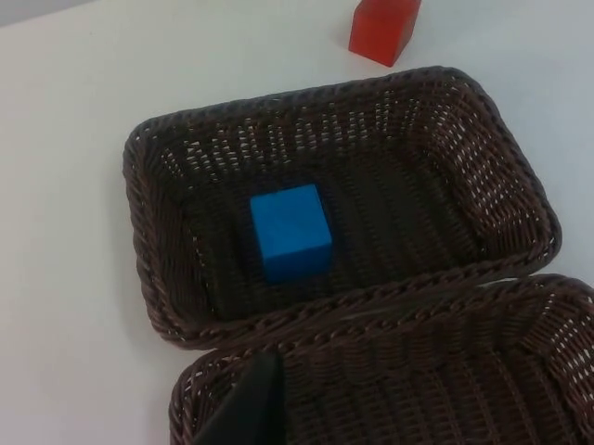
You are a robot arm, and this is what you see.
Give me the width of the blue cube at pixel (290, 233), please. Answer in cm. 5.2 cm.
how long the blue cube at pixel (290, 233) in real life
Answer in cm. 7.3 cm.
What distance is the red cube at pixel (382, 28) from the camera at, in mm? 536 mm.
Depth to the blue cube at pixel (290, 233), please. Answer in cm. 39.5 cm.
